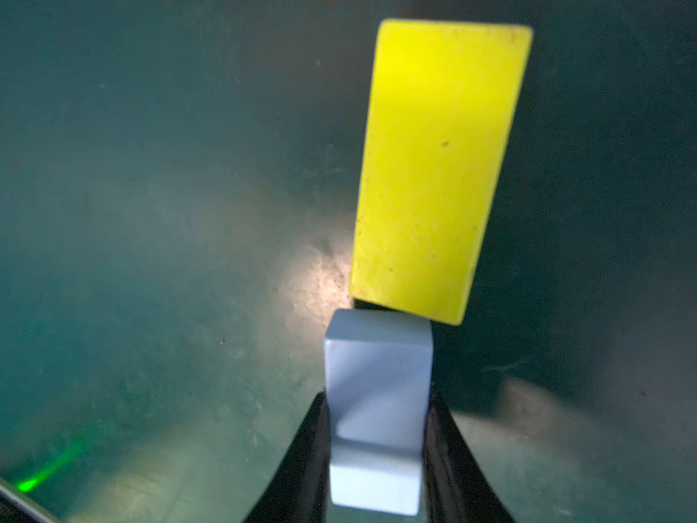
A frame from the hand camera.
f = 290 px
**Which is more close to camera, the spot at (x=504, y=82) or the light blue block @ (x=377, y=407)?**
spot at (x=504, y=82)

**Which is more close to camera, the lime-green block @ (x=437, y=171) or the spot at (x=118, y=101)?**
lime-green block @ (x=437, y=171)

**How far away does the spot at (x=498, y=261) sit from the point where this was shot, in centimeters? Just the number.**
7.6

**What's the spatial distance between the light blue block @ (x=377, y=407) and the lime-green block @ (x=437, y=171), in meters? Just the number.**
0.059

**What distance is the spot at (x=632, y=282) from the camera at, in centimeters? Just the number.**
6.7

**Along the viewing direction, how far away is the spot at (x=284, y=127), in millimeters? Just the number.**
86

